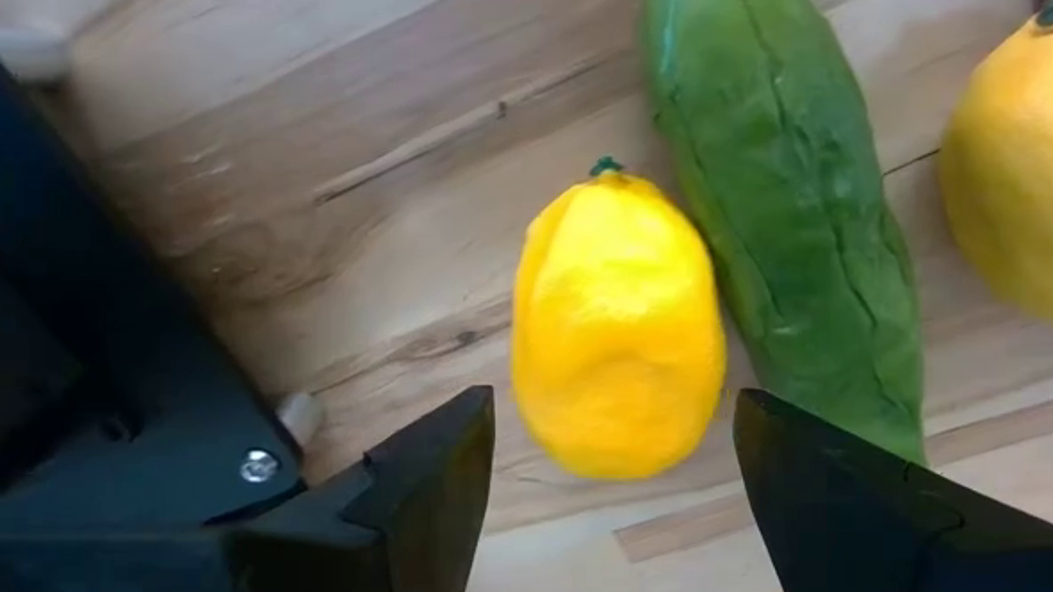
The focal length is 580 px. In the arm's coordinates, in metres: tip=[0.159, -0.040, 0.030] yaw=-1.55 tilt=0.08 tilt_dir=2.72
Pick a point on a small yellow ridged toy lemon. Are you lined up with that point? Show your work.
Small yellow ridged toy lemon: at (617, 328)
Going straight down, the gripper lands at: (624, 375)
Gap right in the picture ≈ -0.002 m
Gap up in the picture ≈ 0.012 m
Picture right, in the arm's axes = (cos(yaw), sin(yaw)) = (cos(-1.55), sin(-1.55)) = (0.021, -1.000)
Picture up, in the arm's axes = (-sin(yaw), cos(yaw)) = (1.000, 0.021)
Move = gap right * picture right + gap up * picture up = -0.002 * (0.021, -1.000) + 0.012 * (1.000, 0.021) = (0.012, 0.002) m
New position = tip + move = (0.159, -0.040) + (0.012, 0.002) = (0.171, -0.038) m
Length of the move = sqrt(0.012^2 + 0.002^2) = 0.012 m
Lined up (within 0.02 m)? 0.012 < 0.02, so yes
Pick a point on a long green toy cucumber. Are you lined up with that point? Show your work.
Long green toy cucumber: at (795, 222)
Going straight down, the gripper lands at: (624, 375)
Gap right in the picture ≈ 0.032 m
Gap up in the picture ≈ 0.033 m
Picture right, in the arm's axes = (cos(yaw), sin(yaw)) = (cos(-1.55), sin(-1.55)) = (0.021, -1.000)
Picture up, in the arm's axes = (-sin(yaw), cos(yaw)) = (1.000, 0.021)
Move = gap right * picture right + gap up * picture up = 0.032 * (0.021, -1.000) + 0.033 * (1.000, 0.021) = (0.034, -0.031) m
New position = tip + move = (0.159, -0.040) + (0.034, -0.031) = (0.193, -0.071) m
Length of the move = sqrt(0.034^2 + (-0.031)^2) = 0.046 m
Lined up (within 0.02 m)? 0.046 >= 0.02, so no
